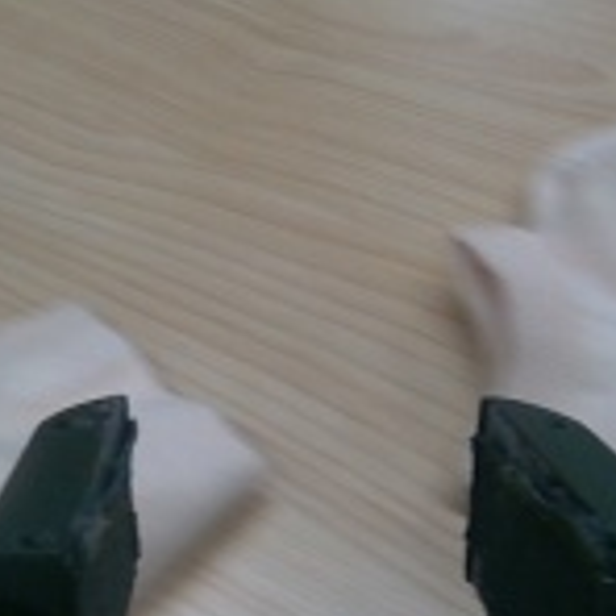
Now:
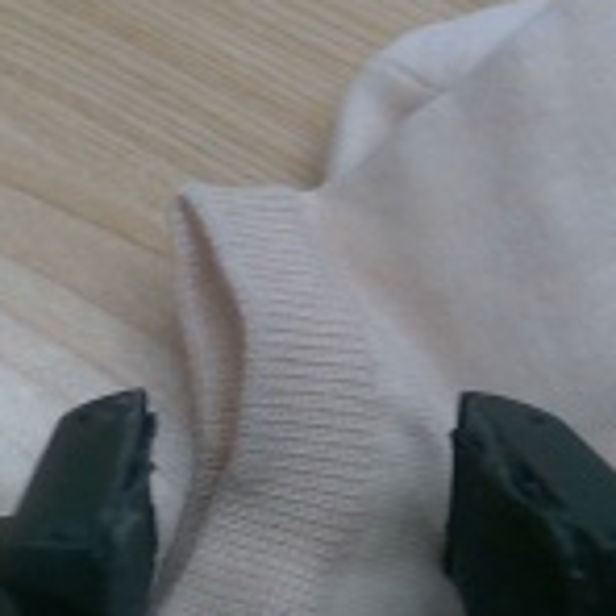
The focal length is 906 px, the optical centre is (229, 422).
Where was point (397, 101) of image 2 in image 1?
[570, 180]
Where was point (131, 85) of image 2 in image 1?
[397, 186]
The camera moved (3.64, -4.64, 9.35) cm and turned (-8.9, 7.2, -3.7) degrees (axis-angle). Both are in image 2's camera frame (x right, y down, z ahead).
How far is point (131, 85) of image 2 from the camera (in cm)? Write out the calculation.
Match in image 1: (397, 186)
Lens distortion: small
Corrected for the turn = (397, 186) rotated by (8.9, -7.2, 3.7) degrees = (307, 42)
Disparity in x = 307 − 131 = 176 px
Pixels from centre = 307 − 229 = 78 px
Depth = (focal length × move right − pixels from centre × move ahead) / disparity = (906 × 3.64 − 78 × 9.35) / 176 = (3297.84 − 729.3) / 176 = 2568.54 / 176 = 14.6 cm
